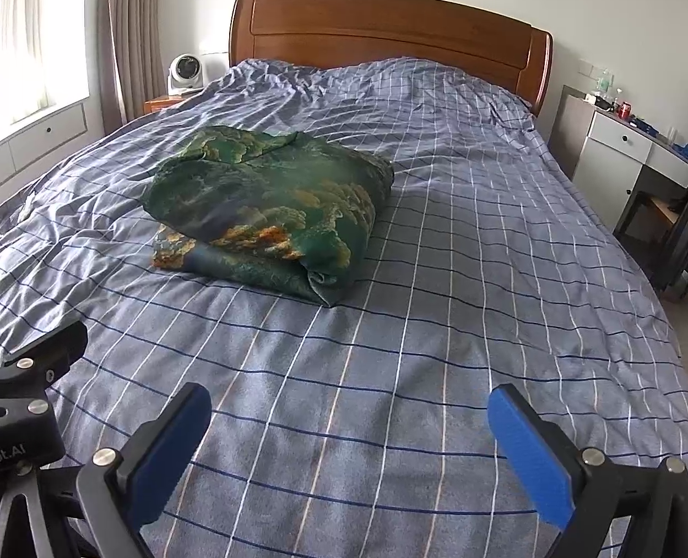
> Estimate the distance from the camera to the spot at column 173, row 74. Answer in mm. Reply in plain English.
The depth is 1676 millimetres.
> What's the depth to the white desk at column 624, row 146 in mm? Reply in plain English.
Its depth is about 1134 millimetres.
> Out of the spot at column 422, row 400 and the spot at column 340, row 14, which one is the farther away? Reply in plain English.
The spot at column 340, row 14, it's more distant.
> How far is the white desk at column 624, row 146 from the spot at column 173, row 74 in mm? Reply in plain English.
I'd say 2595 millimetres.
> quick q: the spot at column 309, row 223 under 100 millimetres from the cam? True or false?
false
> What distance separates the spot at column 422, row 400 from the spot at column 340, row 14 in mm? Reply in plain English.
approx 1858 millimetres
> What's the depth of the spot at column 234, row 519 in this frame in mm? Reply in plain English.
It's roughly 196 millimetres from the lens.
